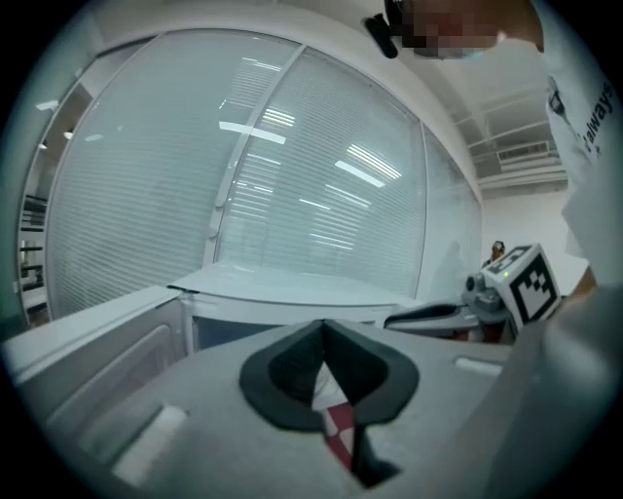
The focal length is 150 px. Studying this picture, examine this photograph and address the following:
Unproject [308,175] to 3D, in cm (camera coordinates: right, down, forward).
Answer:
(-2.3, -29.0, 54.8)

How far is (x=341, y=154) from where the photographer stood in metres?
0.606

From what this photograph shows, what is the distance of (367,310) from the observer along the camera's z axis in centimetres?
26.0

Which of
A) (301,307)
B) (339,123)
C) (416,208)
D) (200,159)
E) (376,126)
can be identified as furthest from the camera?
(416,208)

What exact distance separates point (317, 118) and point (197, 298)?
0.803 meters

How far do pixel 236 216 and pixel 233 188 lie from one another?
3.86 inches

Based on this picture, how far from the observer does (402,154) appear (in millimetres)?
793

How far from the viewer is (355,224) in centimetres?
64.3

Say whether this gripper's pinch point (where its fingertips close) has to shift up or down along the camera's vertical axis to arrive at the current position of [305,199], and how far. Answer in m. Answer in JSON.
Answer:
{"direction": "up", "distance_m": 0.244}

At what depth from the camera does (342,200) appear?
2.007 ft

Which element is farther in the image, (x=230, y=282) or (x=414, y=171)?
(x=414, y=171)

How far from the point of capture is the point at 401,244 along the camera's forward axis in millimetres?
780

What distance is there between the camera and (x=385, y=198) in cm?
72.3

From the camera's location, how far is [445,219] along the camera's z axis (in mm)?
1038

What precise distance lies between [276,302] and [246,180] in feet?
1.457

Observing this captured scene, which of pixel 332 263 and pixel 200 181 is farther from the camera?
pixel 332 263

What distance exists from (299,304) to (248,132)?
601 mm

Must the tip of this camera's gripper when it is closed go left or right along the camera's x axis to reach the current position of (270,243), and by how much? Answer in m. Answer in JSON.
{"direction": "left", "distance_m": 0.161}

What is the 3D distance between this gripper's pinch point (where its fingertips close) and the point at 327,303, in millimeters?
130

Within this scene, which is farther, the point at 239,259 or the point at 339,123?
the point at 339,123

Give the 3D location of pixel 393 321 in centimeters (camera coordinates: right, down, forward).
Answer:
(9.4, 8.5, 15.1)

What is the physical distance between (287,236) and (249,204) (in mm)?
174

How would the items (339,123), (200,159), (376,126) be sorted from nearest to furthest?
(200,159) < (339,123) < (376,126)

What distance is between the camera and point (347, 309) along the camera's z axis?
0.795 ft

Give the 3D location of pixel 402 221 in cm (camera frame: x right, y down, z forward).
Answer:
(52.0, -16.0, 78.0)

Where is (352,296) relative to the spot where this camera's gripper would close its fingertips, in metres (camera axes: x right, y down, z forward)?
(0.076, 0.050, 0.193)

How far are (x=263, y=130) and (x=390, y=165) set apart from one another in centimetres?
70.8
